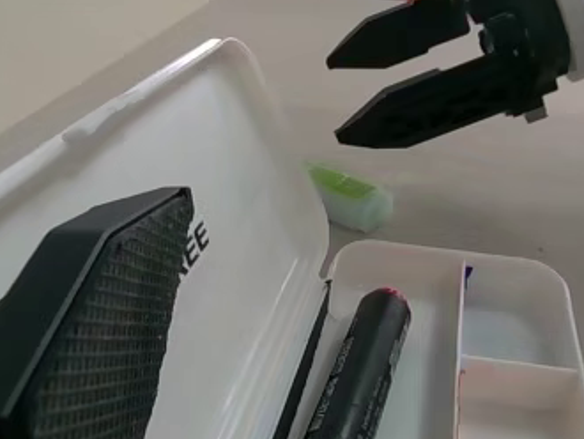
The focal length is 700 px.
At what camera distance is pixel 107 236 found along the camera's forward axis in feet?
0.27

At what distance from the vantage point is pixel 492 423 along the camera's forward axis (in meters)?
0.22

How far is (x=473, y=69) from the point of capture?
274mm

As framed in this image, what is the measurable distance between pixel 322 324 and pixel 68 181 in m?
0.12

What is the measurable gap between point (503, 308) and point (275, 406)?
0.10 m

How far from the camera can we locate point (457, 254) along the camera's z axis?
27.2 cm

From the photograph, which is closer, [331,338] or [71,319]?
[71,319]

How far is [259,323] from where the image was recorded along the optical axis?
0.22m

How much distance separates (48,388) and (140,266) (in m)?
0.02

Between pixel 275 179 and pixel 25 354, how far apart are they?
191mm

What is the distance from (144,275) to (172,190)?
0.02m

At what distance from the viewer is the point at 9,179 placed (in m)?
0.14

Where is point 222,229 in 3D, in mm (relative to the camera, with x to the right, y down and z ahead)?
(-20, 3, 214)

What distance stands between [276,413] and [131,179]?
0.271 ft

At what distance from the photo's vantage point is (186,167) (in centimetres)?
20.4

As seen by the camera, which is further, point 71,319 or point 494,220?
point 494,220

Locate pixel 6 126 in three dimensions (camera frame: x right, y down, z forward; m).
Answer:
(-0.171, -0.057, 0.441)

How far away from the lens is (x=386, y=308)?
251 millimetres

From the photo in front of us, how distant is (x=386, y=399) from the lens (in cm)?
22.6

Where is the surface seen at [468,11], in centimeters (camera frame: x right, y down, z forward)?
(7.1, -8.4, 27.2)

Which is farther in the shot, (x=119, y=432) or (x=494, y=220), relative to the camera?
(x=494, y=220)
